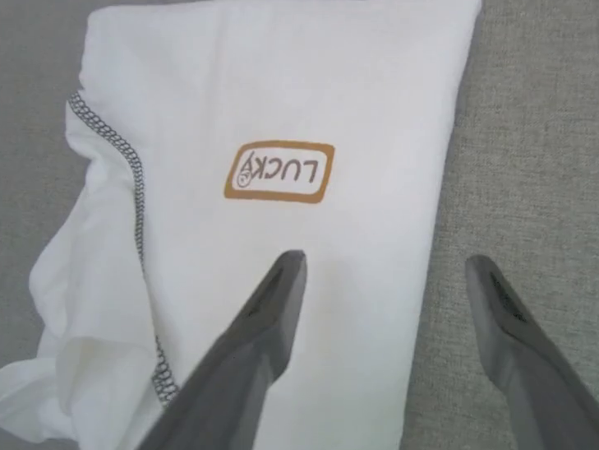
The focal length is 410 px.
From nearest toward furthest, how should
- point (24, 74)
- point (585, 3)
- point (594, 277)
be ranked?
point (594, 277) → point (585, 3) → point (24, 74)

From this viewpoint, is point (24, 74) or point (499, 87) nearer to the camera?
point (499, 87)

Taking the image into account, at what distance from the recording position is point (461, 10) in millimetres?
139

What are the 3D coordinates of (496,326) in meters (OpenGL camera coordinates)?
(0.040, -0.021, -0.077)

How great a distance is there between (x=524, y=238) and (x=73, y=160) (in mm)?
232

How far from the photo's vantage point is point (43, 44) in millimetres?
290

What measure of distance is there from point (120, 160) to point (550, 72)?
182 mm

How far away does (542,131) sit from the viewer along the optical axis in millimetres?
134

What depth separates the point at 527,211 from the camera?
13.1 cm

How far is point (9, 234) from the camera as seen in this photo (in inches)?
10.05

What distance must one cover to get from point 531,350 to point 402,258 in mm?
63

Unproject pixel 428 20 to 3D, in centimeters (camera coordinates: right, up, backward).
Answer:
(4.7, 7.5, -14.2)

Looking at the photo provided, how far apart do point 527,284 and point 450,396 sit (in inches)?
1.82

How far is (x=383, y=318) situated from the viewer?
13.3cm

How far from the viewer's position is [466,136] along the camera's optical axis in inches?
5.77

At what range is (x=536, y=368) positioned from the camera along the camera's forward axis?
0.067m

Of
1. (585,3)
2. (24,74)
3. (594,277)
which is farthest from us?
(24,74)

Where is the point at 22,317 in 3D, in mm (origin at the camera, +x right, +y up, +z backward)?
(-145, -49, -236)

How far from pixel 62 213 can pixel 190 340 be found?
126 mm

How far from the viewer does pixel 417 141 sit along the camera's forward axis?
0.444ft

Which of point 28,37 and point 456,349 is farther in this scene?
point 28,37

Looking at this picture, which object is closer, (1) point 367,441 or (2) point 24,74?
(1) point 367,441

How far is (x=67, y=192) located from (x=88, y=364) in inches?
4.62
